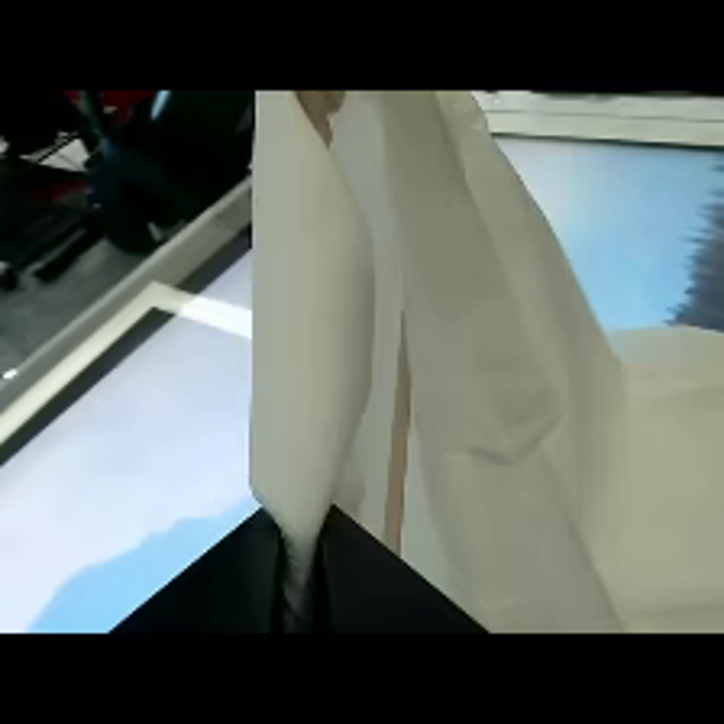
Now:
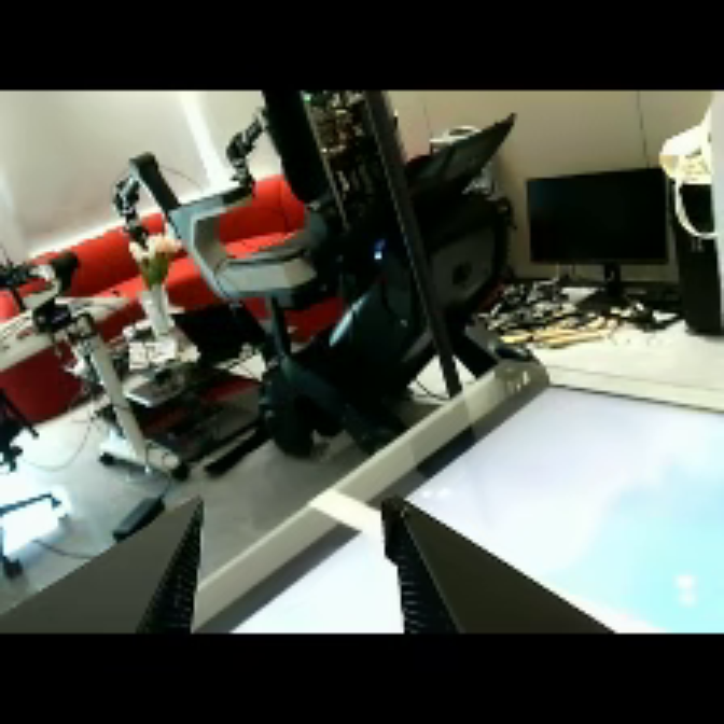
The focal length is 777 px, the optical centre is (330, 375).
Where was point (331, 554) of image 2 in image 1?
[132, 340]
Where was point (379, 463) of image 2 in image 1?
[187, 231]
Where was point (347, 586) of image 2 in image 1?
[151, 375]
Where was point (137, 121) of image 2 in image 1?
out of view
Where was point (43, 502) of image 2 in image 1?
out of view
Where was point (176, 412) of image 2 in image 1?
out of view
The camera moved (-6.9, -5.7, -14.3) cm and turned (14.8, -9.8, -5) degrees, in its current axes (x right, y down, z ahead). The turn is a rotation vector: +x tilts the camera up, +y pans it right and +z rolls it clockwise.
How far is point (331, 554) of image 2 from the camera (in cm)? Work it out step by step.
Match in image 1: (132, 340)
Lens distortion: small
Without the rotation = (132, 340) rotated by (-14.8, 9.8, 5) degrees = (262, 530)
Parallax in x = 262 - 331 = -69 px
Pixels from centre = 262 - 330 = -68 px
Depth = (focal length · move right - pixels from centre · move ahead) / parallax = (777 · (-6.9) - (-68) · (-14.3)) / (-69) = (-5361.3 - 972.4) / (-69) = -6333.7 / (-69) = 91.8 cm
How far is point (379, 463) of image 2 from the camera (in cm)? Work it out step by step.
Match in image 1: (187, 231)
Lens distortion: small
Without the rotation = (187, 231) rotated by (-14.8, 9.8, 5) degrees = (327, 429)
Parallax in x = 327 - 379 = -52 px
Pixels from centre = 327 - 330 = -3 px
Depth = (focal length · move right - pixels from centre · move ahead) / parallax = (777 · (-6.9) - (-3) · (-14.3)) / (-52) = (-5361.3 - 42.9) / (-52) = -5404.2 / (-52) = 103.9 cm
